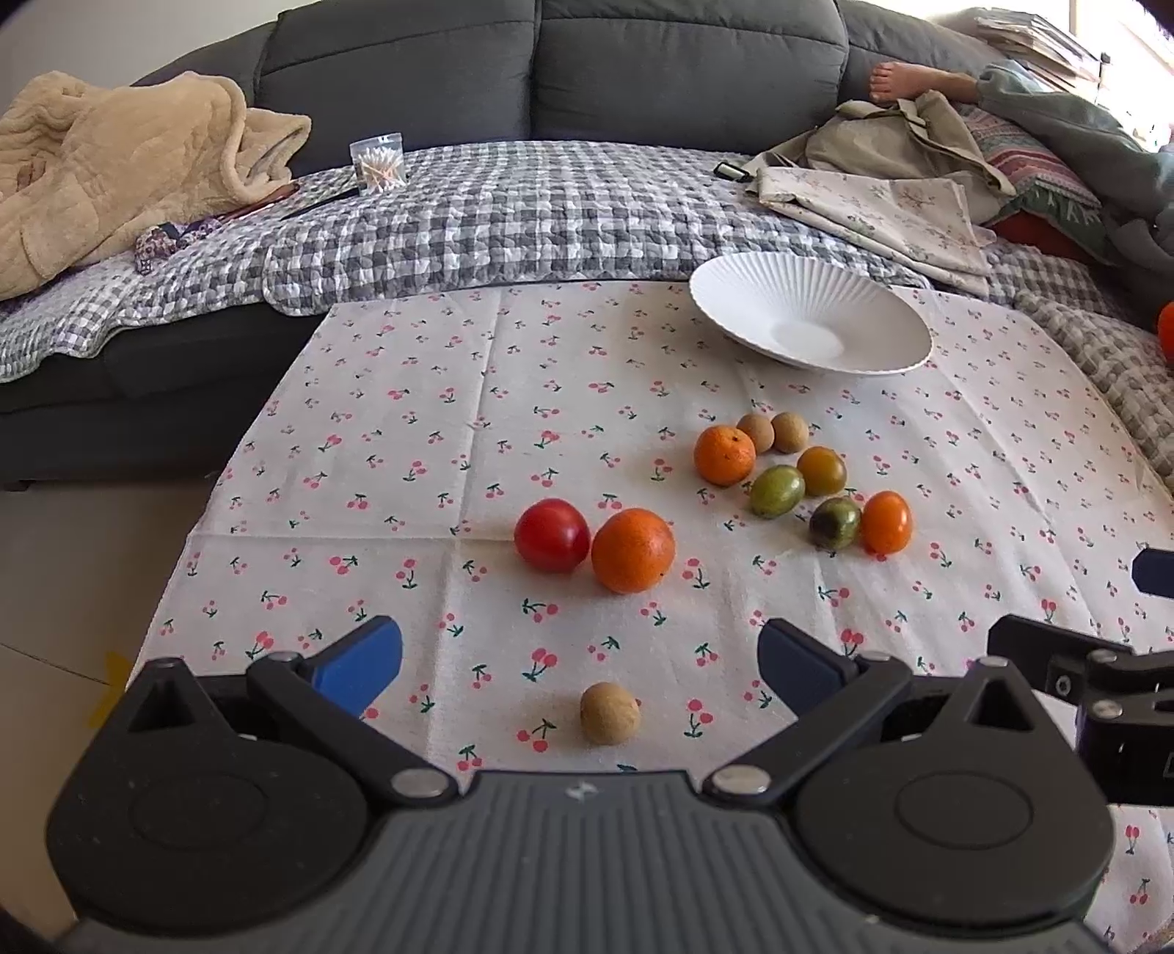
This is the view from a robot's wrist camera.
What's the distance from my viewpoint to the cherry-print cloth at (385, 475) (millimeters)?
Roughly 342 millimeters.
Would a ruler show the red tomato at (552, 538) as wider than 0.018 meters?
Yes.
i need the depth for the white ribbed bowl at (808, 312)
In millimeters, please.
About 466 millimeters.
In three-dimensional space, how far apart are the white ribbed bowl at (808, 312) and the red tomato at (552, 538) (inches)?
Looks like 14.1 inches.
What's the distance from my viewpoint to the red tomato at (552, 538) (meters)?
The camera is 0.273 meters from the red tomato at (552, 538).
